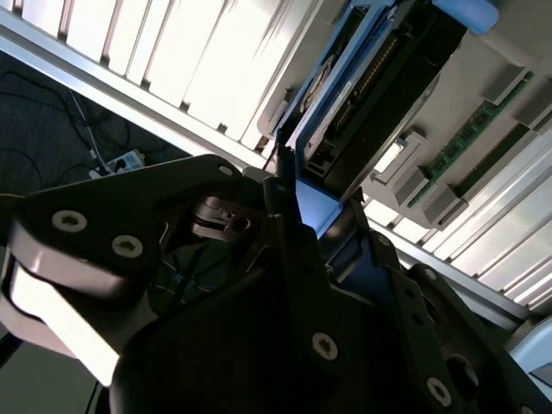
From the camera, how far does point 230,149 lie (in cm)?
33.2

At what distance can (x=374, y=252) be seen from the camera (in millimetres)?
113

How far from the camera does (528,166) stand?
309 millimetres

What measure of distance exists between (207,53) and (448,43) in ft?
0.73

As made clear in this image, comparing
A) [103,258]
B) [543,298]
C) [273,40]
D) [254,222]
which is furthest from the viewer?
[543,298]

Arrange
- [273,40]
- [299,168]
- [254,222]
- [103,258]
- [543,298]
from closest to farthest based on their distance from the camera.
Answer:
[103,258] → [254,222] → [299,168] → [273,40] → [543,298]

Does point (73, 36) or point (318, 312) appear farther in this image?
point (73, 36)

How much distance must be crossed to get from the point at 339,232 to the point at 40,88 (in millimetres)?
1382

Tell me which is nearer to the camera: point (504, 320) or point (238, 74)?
point (238, 74)

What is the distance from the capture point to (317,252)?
9.2 centimetres

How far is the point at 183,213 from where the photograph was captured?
0.10 metres

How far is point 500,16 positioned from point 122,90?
293 mm

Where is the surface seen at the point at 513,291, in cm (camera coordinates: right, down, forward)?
(27.0, 9.7, 38.1)

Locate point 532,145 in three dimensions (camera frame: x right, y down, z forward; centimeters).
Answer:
(22.9, -5.3, 30.0)

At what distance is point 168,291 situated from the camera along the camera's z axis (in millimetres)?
1545

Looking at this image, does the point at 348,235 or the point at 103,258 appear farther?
the point at 348,235

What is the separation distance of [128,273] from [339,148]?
9.1 centimetres

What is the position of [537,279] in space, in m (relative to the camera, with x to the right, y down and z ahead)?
(0.289, 0.082, 0.370)

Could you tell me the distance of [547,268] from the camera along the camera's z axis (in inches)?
14.22

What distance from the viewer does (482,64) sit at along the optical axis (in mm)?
267

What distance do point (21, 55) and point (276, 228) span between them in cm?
34.4

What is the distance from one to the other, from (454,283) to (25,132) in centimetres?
146.2

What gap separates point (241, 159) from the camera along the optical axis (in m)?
0.34
